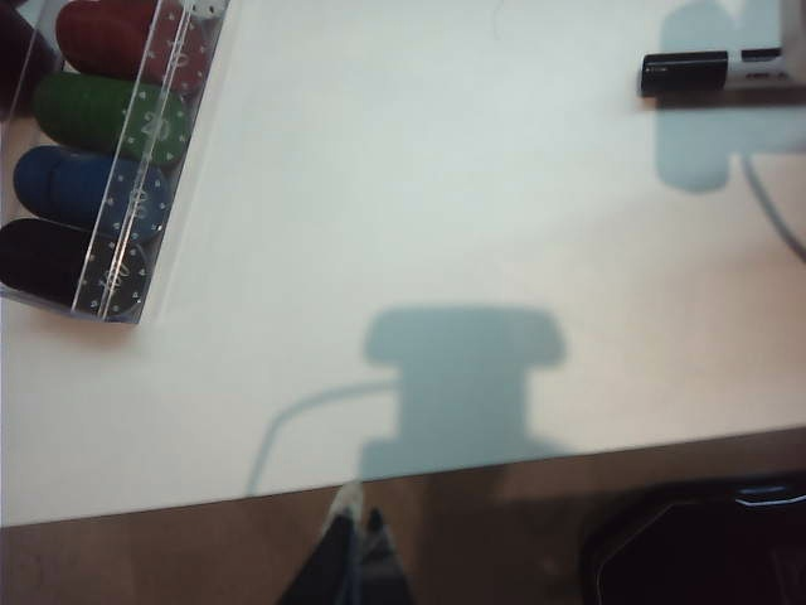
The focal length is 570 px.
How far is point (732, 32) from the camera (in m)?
0.237
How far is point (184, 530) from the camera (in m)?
1.143
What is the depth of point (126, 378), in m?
0.303
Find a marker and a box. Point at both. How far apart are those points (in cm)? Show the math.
Marker: pixel (757, 68), depth ≈ 21.9 cm
Box: pixel (102, 82), depth ≈ 28.1 cm
Difference in the image plane ≈ 28.4 cm
Depth difference = 28.1 - 21.9 = 6.2 cm
Distance = sqrt(difference in the image plane^2 + depth difference^2) = sqrt(28.4^2 + 6.2^2) = 29.1 cm
